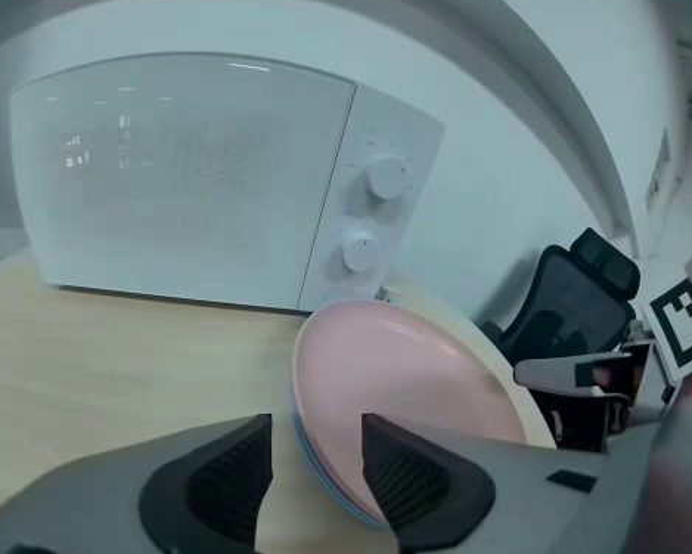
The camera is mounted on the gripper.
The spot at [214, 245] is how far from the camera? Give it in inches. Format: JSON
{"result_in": 7.7}
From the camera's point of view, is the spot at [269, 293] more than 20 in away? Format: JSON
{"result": false}
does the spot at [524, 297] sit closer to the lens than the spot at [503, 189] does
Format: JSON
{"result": false}
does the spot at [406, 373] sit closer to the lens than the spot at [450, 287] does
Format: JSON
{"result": true}
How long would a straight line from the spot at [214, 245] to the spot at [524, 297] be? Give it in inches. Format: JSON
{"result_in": 56.0}
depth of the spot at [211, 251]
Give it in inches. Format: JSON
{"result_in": 7.8}
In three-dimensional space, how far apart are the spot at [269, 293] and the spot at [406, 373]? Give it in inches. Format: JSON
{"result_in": 6.9}
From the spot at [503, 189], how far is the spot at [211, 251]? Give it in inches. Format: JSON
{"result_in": 36.2}
